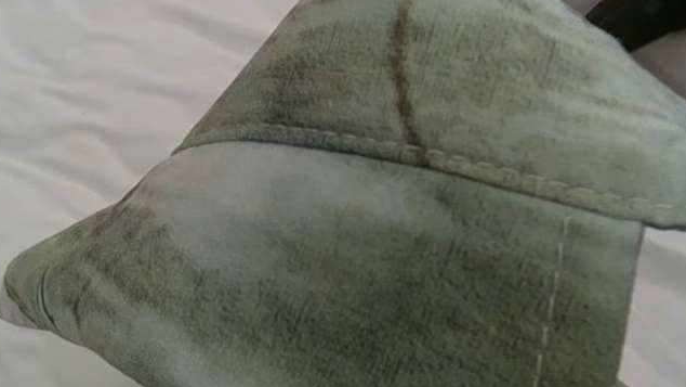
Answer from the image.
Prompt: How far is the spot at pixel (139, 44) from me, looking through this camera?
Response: It's roughly 55.5cm from the lens.

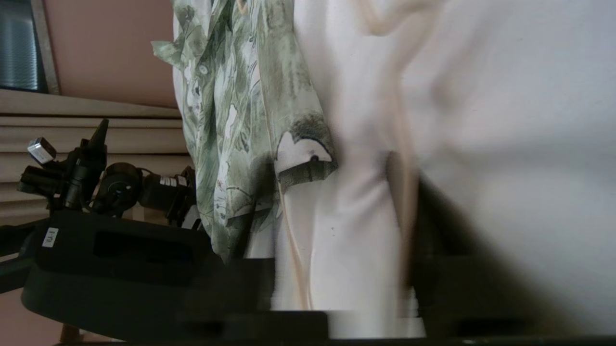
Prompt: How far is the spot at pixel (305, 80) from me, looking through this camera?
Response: It's roughly 14.2cm from the lens.

